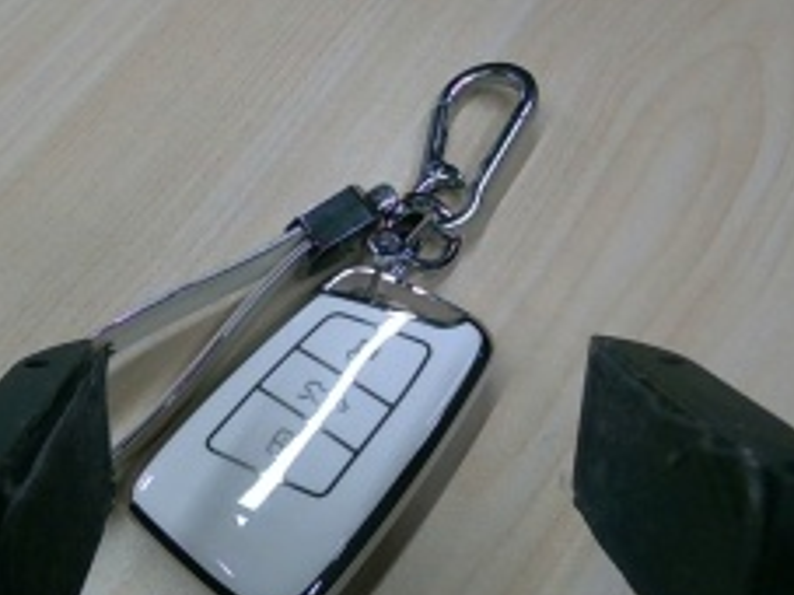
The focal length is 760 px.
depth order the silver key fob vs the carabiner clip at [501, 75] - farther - The carabiner clip.
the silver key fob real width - 3.7 centimeters.
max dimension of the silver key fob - 6.5 centimeters.
